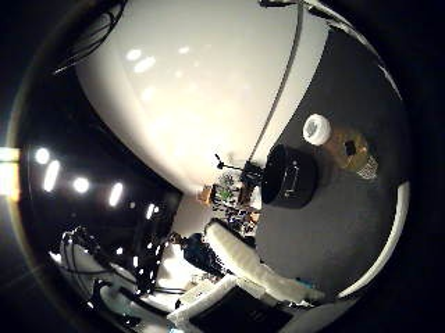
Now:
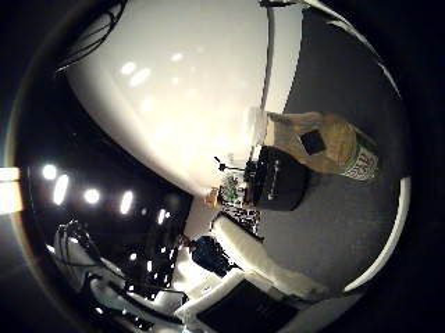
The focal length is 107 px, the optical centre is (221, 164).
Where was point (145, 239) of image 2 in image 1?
[132, 233]
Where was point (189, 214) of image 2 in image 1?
[178, 210]
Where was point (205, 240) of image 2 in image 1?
[197, 238]
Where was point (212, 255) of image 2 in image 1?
[203, 254]
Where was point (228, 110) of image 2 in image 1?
[238, 109]
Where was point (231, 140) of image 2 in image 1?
[234, 139]
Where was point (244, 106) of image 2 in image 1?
[254, 107]
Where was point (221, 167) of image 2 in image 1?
[220, 165]
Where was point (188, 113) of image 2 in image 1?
[196, 106]
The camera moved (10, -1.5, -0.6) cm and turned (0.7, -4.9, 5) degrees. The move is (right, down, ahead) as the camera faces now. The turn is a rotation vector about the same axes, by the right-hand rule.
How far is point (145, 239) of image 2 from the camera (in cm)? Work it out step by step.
Same point in image 1: (132, 233)
Lens distortion: too large to triangulate
Depth ≈ 321.4 cm
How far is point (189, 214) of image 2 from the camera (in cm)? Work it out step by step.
Same point in image 1: (178, 210)
Lens distortion: too large to triangulate
Depth ≈ 609.2 cm
